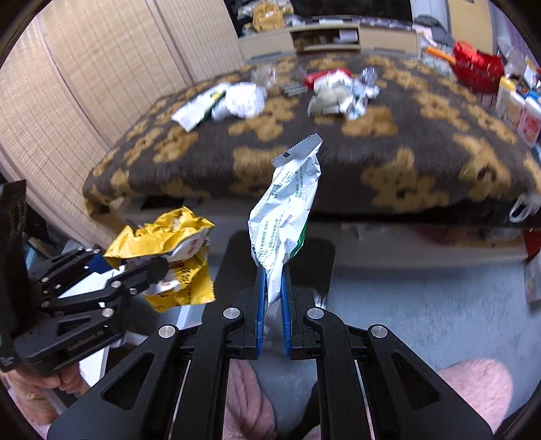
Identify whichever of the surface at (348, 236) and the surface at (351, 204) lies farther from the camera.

The surface at (348, 236).

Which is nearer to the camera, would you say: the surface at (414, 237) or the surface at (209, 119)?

The surface at (209, 119).

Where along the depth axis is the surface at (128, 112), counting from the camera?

Approximately 666 mm.

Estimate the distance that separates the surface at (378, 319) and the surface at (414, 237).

Approximately 232 mm.

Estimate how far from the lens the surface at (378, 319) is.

Approximately 430 mm.

